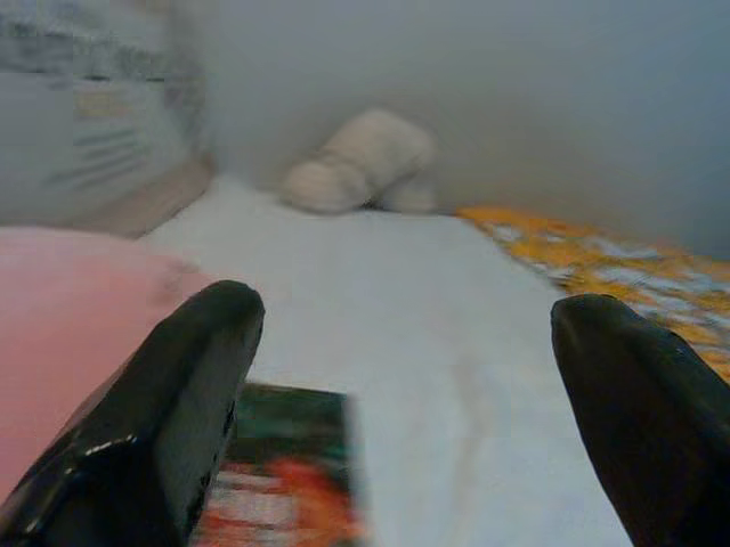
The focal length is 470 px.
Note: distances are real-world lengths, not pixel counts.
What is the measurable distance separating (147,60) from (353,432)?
2.892ft

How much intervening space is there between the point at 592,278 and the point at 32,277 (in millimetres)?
980

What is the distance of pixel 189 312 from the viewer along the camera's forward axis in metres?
0.09

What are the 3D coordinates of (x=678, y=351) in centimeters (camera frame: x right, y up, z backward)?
(4.8, -1.2, -7.2)

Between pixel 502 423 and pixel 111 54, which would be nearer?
pixel 502 423

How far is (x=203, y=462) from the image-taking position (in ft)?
0.24

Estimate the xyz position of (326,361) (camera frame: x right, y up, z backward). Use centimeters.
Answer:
(-4.6, -9.7, -52.1)

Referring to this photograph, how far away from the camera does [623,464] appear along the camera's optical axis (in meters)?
0.07

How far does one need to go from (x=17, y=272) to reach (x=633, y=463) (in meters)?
0.36

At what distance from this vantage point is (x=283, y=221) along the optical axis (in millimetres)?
1026

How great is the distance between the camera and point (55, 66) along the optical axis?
622mm

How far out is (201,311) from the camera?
0.279 feet

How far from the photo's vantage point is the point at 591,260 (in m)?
1.15

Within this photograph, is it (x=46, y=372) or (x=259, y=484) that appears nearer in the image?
(x=46, y=372)

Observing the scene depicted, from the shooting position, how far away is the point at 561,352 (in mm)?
99

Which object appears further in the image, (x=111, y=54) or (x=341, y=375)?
(x=111, y=54)

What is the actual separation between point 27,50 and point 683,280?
52.55 inches

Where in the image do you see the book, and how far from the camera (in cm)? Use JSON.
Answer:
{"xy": [284, 479], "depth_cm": 34.4}
